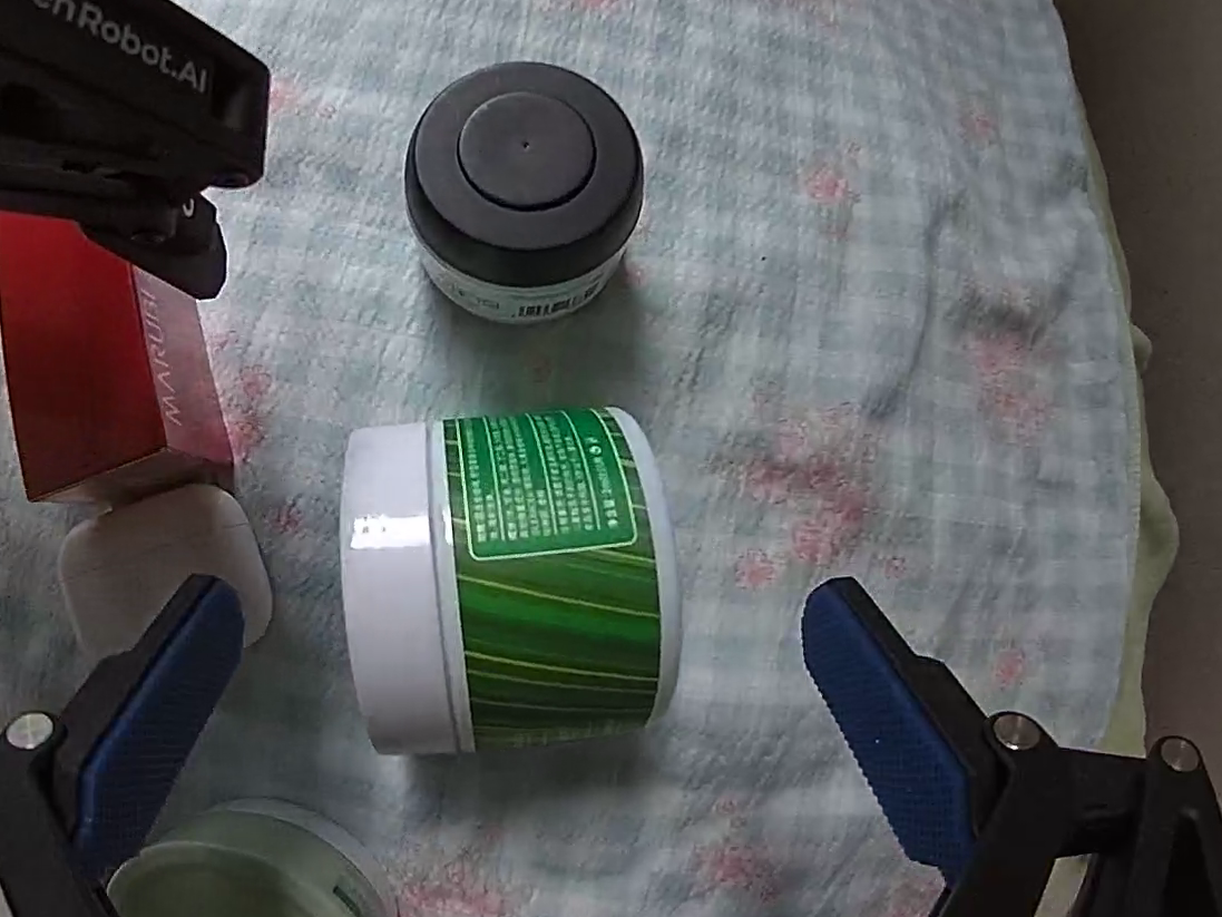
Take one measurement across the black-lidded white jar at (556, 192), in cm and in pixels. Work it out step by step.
Physical size ≈ 5.3 cm
Endpoints: (406, 192), (642, 192)
Size in pixels = 642 - 406 = 236 px
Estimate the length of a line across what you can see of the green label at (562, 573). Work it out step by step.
Physical size ≈ 3.7 cm
Endpoints: (456, 585), (654, 564)
Size in pixels = √((654 - 456)² + (585 - 564)²) = 199 px
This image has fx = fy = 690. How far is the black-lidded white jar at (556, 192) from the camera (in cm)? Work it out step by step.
Distance from the camera = focal length · physical size / size in pixels = 690 · 5.3 / 236 = 15.5 cm
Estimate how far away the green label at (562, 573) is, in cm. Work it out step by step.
Distance from the camera = focal length · physical size / size in pixels = 690 · 3.7 / 199 = 12.8 cm
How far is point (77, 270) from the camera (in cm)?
13.4
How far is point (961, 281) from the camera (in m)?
0.191
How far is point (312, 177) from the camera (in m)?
0.190
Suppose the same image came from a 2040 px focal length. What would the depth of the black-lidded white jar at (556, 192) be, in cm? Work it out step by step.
Distance from the camera = focal length · physical size / size in pixels = 2040 · 5.3 / 236 = 45.8 cm
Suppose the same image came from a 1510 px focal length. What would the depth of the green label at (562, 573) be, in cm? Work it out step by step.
Distance from the camera = focal length · physical size / size in pixels = 1510 · 3.7 / 199 = 28.1 cm
